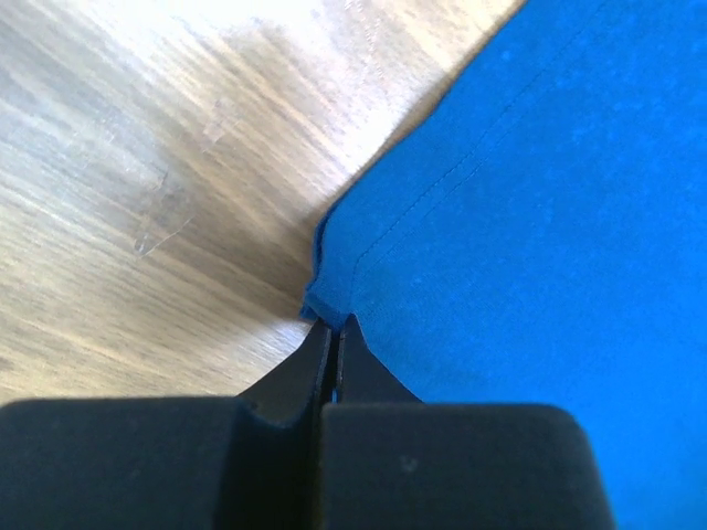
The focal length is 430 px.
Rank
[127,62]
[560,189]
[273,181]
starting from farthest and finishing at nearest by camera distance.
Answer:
[560,189], [273,181], [127,62]

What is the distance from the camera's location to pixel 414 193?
5.68 inches

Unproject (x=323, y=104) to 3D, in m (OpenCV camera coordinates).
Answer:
(-0.010, -0.048, 0.125)

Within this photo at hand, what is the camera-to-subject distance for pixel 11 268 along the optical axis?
0.397 feet

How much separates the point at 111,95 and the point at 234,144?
3.3 centimetres

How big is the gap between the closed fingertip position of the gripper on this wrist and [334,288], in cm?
1.3

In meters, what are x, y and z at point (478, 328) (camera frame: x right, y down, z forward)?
(0.050, 0.024, 0.176)

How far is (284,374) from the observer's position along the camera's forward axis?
0.302ft

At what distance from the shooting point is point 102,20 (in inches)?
4.09

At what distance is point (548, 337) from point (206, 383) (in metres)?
0.142

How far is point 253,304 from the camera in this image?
0.477 ft

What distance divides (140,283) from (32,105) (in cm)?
5.4

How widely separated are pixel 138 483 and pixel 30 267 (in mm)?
122

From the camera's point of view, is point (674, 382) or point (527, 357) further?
point (674, 382)

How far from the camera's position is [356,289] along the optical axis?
0.502 ft

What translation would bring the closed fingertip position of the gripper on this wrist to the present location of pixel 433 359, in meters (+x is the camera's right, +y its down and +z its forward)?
(0.038, 0.018, 0.028)

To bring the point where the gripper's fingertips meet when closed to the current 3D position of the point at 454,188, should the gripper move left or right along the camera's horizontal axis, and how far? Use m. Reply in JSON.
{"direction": "right", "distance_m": 0.040}

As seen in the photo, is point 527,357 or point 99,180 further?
point 527,357

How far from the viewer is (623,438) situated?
0.767 feet

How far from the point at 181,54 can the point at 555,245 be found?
14.3 centimetres

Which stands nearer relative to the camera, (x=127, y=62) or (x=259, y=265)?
(x=127, y=62)

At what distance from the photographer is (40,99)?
0.351ft

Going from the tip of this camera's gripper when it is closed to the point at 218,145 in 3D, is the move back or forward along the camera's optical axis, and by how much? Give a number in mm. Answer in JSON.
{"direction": "back", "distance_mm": 27}

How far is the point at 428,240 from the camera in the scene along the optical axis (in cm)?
15.3

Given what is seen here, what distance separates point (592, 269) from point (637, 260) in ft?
0.075

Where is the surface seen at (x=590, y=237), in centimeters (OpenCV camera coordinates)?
(9.3, -1.3, 17.1)

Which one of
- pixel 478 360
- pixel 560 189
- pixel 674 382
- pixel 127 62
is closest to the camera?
pixel 127 62
